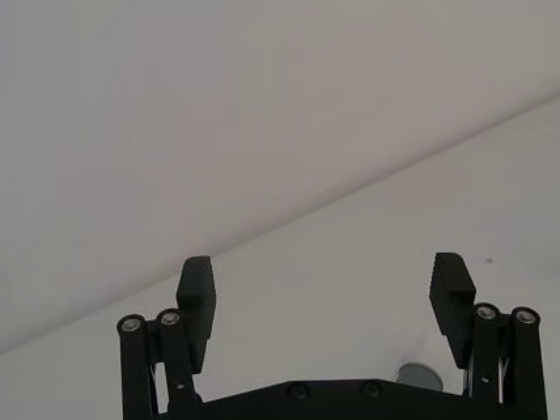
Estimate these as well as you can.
Which has the larger depth value, the surface at (454, 148) or the surface at (325, 0)? Format: JSON
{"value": "surface at (454, 148)"}
In this picture, how far from the camera is the surface at (268, 77), in centimeters? Format: JSON
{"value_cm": 38.5}
What's the as-the-crow-flies distance from the surface at (454, 148) to the surface at (389, 17), in centimeters? Format: JSON
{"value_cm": 14.2}
Compute the norm of the vector from the surface at (194, 102) to the surface at (259, 68). I need it in centimeters. Format: JSON
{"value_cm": 5.6}
Please determine whether the surface at (194, 102) is closer to the camera than the surface at (364, 204). Format: JSON
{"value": true}
